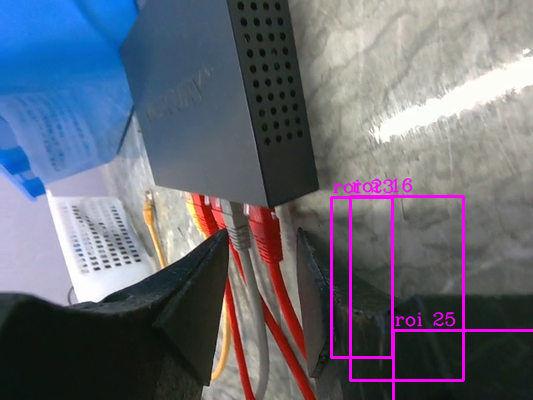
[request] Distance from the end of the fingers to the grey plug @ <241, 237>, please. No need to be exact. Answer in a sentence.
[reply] The Euclidean distance from the gripper fingertips to the grey plug @ <241, 237> is 3cm.
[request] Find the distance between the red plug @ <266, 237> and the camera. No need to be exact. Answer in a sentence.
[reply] The red plug @ <266, 237> lies at roughly 15cm from the camera.
